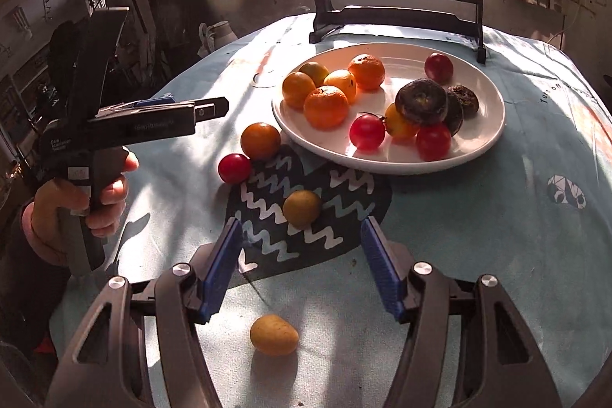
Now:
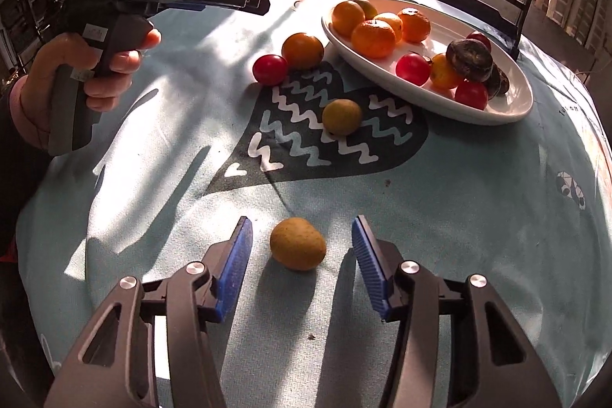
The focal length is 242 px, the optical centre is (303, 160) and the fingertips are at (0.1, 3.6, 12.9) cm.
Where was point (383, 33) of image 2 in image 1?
[332, 101]
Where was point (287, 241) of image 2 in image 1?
[264, 333]
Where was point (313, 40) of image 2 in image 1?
[267, 129]
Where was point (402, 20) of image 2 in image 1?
[353, 73]
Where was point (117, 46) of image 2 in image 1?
[102, 182]
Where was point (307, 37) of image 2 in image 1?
[261, 127]
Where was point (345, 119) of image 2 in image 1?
[301, 213]
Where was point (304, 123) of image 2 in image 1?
[271, 218]
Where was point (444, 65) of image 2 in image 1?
[398, 116]
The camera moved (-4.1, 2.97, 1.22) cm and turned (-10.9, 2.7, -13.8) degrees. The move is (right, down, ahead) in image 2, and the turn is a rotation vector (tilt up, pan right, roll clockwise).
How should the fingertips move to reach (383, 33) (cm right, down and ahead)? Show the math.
In image 1: (332, 101)
Lens distortion: too large to triangulate
Depth by eye ≈ 19.6 cm
Right of the camera ≈ 7.5 cm
Down from the camera ≈ -11.9 cm
Offset = (right, down, depth) - fingertips = (7.5, -11.9, 19.6) - (0.1, 3.6, 12.9) = (7.4, -15.5, 6.7) cm
Between the fingers? no
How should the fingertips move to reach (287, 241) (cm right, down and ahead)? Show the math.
In image 1: (264, 333)
Lens distortion: too large to triangulate
Depth by eye ≈ 10.7 cm
Right of the camera = (x - centre x) · depth / focal length = (287 - 303) · 10.7 / 242 = -0.7 cm
Down from the camera = (y - centre y) · depth / focal length = (241 - 160) · 10.7 / 242 = 3.6 cm
Offset = (right, down, depth) - fingertips = (-0.7, 3.6, 10.7) - (0.1, 3.6, 12.9) = (-0.8, 0.0, -2.2) cm
Between the fingers? yes
